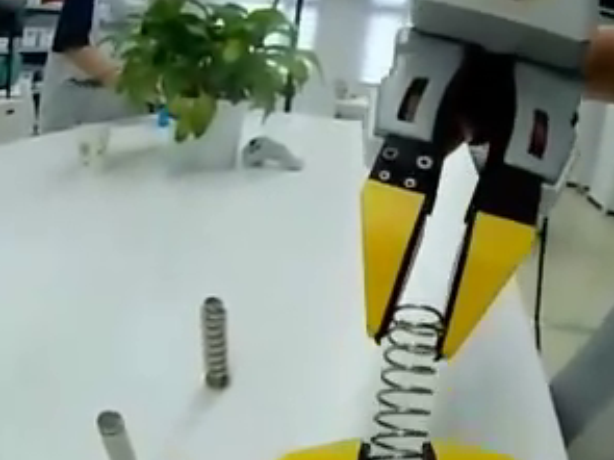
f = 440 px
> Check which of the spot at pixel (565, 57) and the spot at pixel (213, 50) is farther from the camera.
the spot at pixel (213, 50)
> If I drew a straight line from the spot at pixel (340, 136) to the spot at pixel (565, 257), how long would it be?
roughly 87.8 inches
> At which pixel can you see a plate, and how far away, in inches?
not in frame
